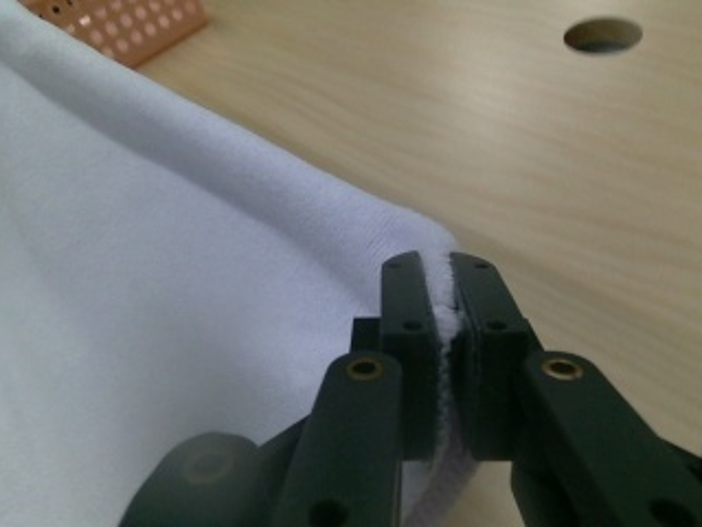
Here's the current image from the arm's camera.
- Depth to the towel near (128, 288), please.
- 22.0 cm or so.
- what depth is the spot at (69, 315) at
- Looks like 23.1 cm.
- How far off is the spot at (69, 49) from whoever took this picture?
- Estimated at 24.6 cm.
